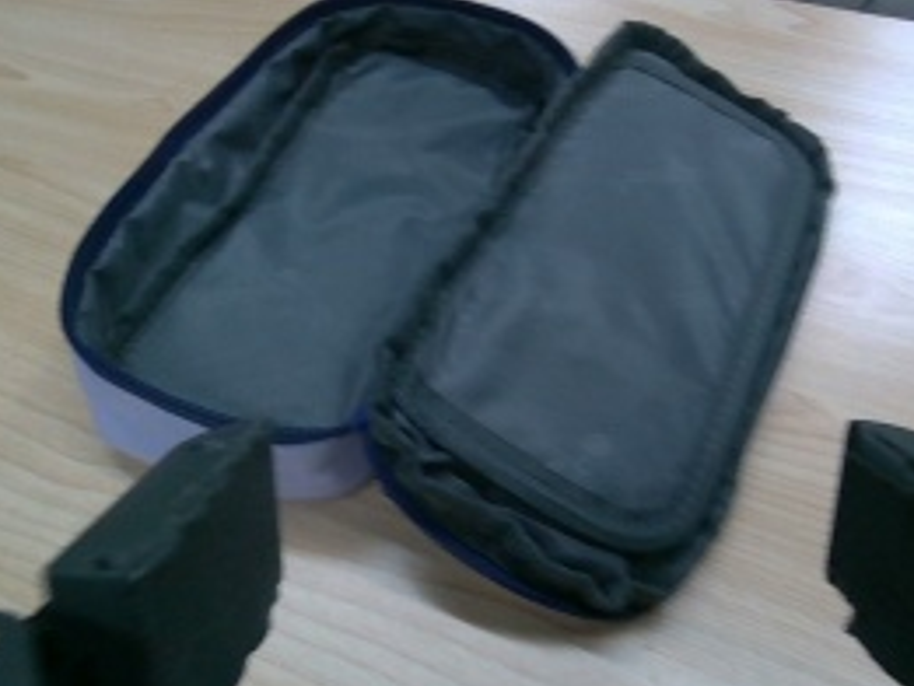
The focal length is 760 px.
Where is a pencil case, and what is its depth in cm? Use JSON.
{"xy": [449, 250], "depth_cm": 21.3}
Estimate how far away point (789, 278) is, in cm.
24.7
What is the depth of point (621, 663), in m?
0.192
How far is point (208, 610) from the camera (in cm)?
7.5
